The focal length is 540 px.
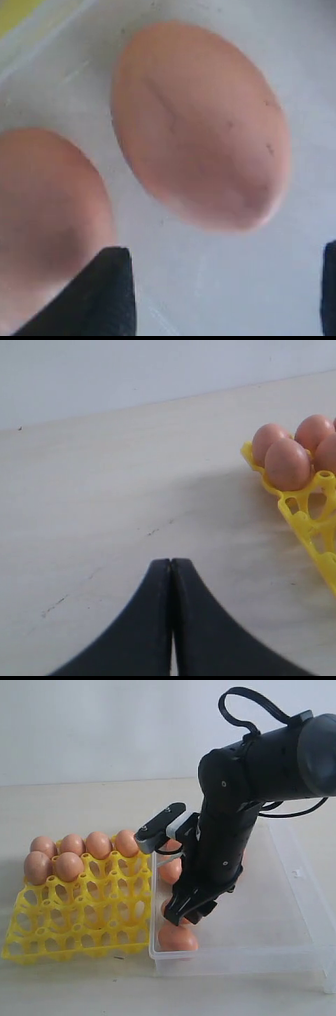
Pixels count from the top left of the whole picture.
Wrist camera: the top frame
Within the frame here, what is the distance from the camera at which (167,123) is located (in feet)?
0.424

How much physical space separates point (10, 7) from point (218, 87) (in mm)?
72

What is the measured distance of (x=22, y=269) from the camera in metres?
0.139

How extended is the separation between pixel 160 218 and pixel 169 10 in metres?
0.065

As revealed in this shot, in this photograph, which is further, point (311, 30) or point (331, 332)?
point (311, 30)

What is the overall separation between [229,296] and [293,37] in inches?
3.38

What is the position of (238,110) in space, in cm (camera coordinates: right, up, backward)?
(1.7, 1.4, -12.9)

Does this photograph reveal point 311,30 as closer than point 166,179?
No

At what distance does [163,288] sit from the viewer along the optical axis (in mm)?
181

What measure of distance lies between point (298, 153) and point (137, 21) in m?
0.064

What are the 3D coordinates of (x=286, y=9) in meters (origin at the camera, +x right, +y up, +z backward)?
(0.036, 0.048, -0.158)

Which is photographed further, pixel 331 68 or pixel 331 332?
pixel 331 68

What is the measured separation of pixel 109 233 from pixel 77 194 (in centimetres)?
1.4

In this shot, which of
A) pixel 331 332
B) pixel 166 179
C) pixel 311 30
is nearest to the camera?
pixel 331 332

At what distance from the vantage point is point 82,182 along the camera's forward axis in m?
0.146

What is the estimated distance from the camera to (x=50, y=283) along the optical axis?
5.49 inches

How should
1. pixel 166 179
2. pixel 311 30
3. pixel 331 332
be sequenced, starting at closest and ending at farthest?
pixel 331 332 → pixel 166 179 → pixel 311 30

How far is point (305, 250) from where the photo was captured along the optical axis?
17.5 centimetres

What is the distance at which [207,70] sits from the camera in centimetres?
13.1

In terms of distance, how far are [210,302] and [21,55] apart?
9.8 centimetres

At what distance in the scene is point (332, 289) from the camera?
109mm

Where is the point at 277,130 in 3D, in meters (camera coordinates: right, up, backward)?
(0.027, 0.009, -0.134)

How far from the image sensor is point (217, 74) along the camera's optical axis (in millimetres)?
131
